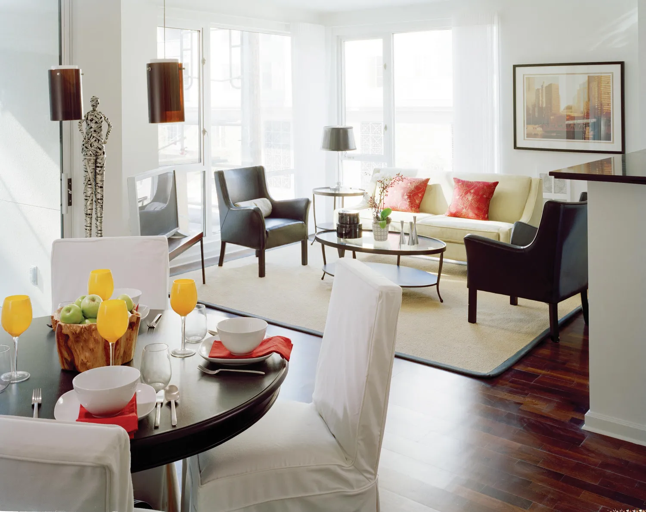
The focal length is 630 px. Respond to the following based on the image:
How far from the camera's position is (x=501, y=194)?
20.4ft

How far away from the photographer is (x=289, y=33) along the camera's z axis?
752 centimetres

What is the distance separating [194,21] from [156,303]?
4.53 m

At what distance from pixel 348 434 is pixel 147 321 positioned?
86 cm

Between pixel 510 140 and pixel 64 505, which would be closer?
pixel 64 505

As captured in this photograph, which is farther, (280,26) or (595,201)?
(280,26)

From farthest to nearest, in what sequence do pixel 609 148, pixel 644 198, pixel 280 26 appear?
1. pixel 280 26
2. pixel 609 148
3. pixel 644 198

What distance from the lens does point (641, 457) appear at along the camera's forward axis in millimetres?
2709

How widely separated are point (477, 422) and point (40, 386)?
2.09 m

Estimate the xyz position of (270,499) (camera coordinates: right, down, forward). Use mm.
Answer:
(-147, 680, 1753)

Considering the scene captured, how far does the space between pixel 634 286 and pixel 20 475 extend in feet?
8.56

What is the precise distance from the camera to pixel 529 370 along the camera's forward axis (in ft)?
12.1

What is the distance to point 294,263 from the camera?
21.1ft

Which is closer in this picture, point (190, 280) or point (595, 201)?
point (190, 280)

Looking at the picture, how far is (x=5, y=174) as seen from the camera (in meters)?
3.80

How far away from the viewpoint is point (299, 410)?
6.81 ft

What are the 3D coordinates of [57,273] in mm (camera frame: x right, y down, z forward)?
(-1080, 72, 2547)

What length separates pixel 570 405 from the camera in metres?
3.22

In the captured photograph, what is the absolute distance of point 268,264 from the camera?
6410mm

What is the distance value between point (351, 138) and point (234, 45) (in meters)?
1.64

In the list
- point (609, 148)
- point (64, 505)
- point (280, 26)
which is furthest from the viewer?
point (280, 26)

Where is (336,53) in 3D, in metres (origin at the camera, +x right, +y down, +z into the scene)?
(0.17, -2.59, 8.03)

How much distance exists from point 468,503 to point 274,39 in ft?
20.3
